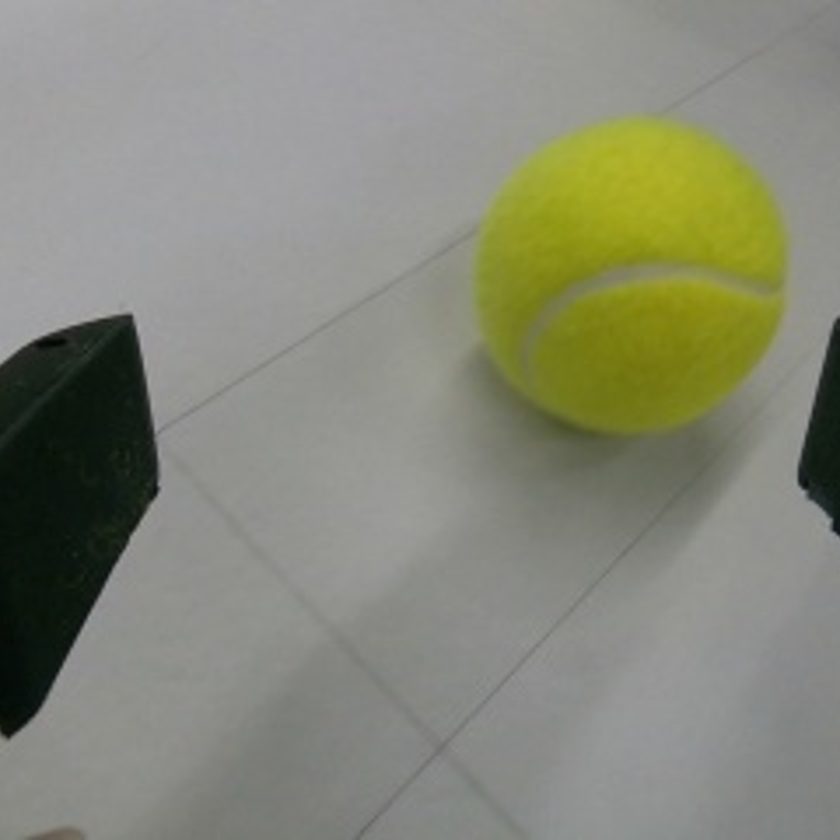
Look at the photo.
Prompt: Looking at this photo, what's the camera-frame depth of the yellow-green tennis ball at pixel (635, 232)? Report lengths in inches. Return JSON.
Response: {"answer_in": 5.4}

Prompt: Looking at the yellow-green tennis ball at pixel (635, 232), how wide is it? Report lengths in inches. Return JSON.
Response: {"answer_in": 2.3}

